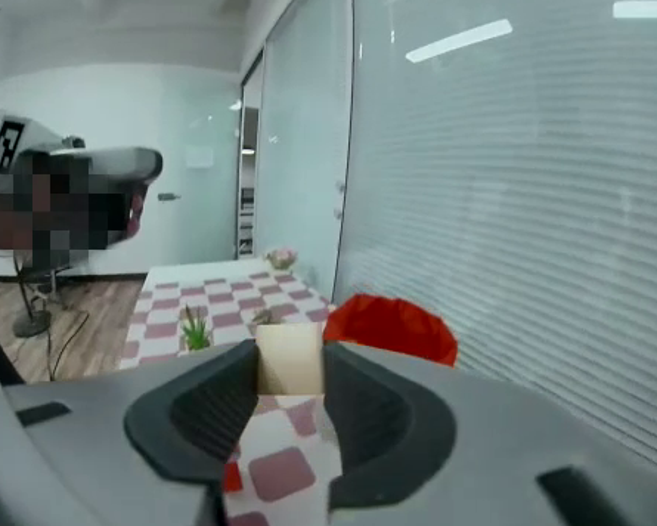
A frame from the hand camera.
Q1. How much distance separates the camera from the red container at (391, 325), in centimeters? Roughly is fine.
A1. 38 centimeters.

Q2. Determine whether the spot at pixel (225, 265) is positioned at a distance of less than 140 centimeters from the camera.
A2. Yes.

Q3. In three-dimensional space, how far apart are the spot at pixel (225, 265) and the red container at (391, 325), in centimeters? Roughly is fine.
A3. 81 centimeters.

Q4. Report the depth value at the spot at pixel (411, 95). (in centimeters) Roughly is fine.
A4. 50 centimeters.

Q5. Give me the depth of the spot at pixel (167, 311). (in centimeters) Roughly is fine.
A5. 55 centimeters.

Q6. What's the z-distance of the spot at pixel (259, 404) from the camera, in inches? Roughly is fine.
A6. 15 inches.

